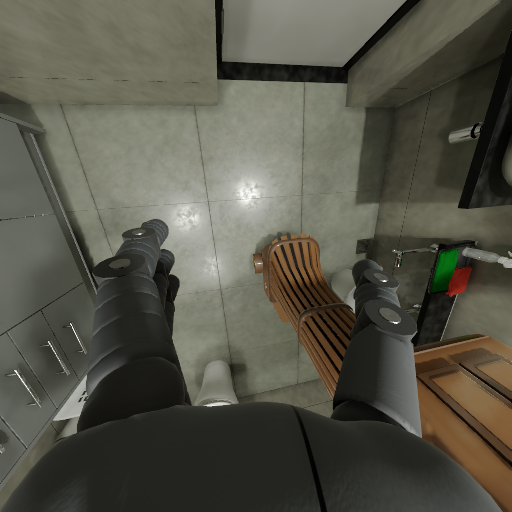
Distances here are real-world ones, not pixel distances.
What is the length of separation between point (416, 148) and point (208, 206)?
133.2cm

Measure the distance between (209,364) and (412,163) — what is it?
2105mm

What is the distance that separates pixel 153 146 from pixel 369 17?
115.6 centimetres

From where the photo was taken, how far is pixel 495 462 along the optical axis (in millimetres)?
222

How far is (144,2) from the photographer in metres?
0.458

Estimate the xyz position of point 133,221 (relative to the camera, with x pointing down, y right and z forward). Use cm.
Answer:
(-21.6, -76.5, 112.3)

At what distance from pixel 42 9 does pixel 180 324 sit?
151.1 centimetres

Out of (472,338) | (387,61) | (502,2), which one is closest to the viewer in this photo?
(472,338)

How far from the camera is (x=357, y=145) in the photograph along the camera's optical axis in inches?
48.29

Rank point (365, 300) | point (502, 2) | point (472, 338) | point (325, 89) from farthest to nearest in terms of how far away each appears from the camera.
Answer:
point (325, 89) > point (502, 2) > point (472, 338) > point (365, 300)

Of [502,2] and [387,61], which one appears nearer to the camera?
[502,2]

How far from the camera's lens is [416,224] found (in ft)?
3.761

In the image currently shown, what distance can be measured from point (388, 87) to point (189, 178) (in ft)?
3.881

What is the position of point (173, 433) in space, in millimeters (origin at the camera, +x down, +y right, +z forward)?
(28, -13, 28)

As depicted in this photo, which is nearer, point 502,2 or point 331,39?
point 502,2

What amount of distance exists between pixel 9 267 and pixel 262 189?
4.009ft

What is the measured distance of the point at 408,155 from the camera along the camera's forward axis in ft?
3.755

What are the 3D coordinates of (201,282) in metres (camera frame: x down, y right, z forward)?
(0.197, -0.405, 1.336)

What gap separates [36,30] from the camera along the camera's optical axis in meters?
0.512

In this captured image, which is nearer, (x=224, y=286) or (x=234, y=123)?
(x=234, y=123)

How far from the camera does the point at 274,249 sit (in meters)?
1.065

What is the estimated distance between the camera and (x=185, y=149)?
1.053 metres

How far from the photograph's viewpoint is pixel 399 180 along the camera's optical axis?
1.221m
